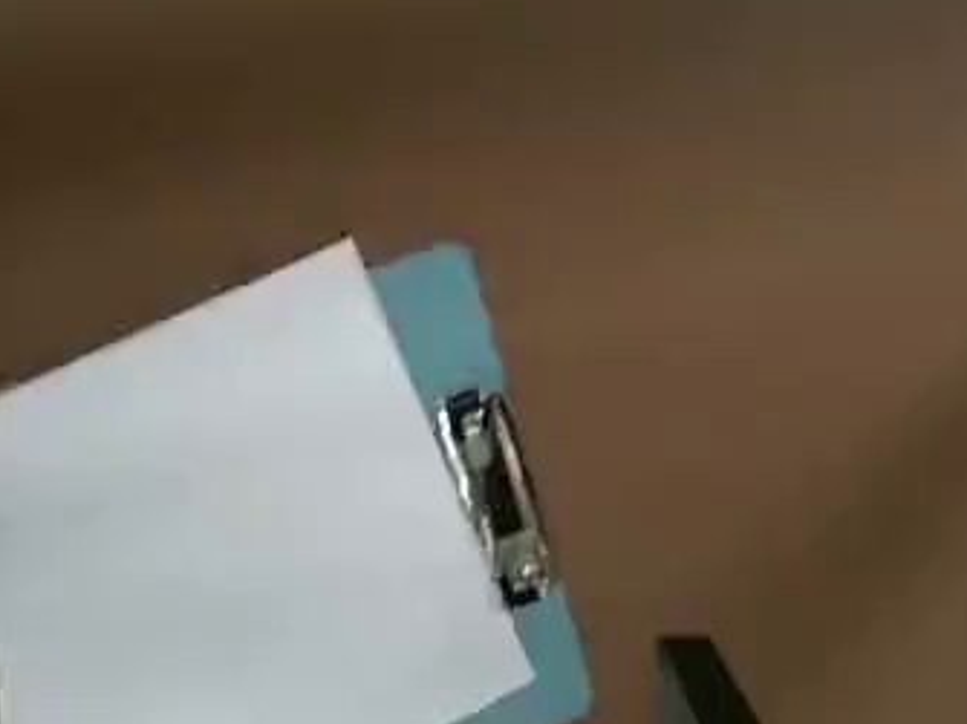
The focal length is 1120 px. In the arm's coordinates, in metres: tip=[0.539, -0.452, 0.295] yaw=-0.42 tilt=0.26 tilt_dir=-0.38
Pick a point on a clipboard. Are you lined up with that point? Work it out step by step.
Clipboard: at (428, 289)
Where the gripper would land: (193, 334)
Offset right in the image ~ 0.096 m
Offset up in the image ~ 0.014 m
Image right, in the arm's axes = (cos(yaw), sin(yaw)) = (cos(-0.42), sin(-0.42)) = (0.913, -0.408)
Image up, in the arm's axes = (-sin(yaw), cos(yaw)) = (0.408, 0.913)
Move = offset right * image right + offset up * image up = 0.096 * (0.913, -0.408) + 0.014 * (0.408, 0.913) = (0.093, -0.026) m
Goal = tip + move = (0.539, -0.452) + (0.093, -0.026) = (0.632, -0.478) m
Length of the move = sqrt(0.093**2 + (-0.026)**2) = 0.097 m
Lined up (within 0.02 m)? 0.097 >= 0.02, so no
